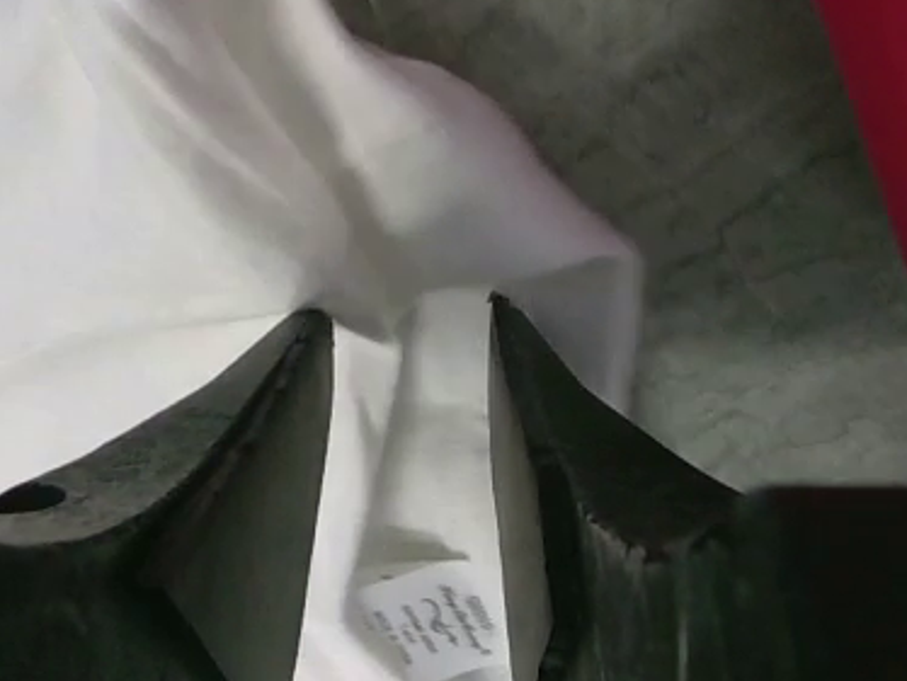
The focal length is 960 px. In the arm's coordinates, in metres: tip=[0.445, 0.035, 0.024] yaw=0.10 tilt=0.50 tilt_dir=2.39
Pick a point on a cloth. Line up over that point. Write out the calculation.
Cloth: at (139, 153)
Where the gripper would land: (427, 300)
Offset right in the picture ~ -0.050 m
Offset up in the picture ~ 0.020 m
Picture right, in the arm's axes = (cos(yaw), sin(yaw)) = (cos(0.10), sin(0.10)) = (0.995, 0.100)
Picture up, in the arm's axes = (-sin(yaw), cos(yaw)) = (-0.100, 0.995)
Move = offset right * picture right + offset up * picture up = -0.050 * (0.995, 0.100) + 0.020 * (-0.100, 0.995) = (-0.052, 0.015) m
New position = tip + move = (0.445, 0.035) + (-0.052, 0.015) = (0.393, 0.050) m
Distance to move = sqrt((-0.052)**2 + 0.015**2) = 0.054 m
Lined up already (within 0.02 m)? 0.054 >= 0.02, so no
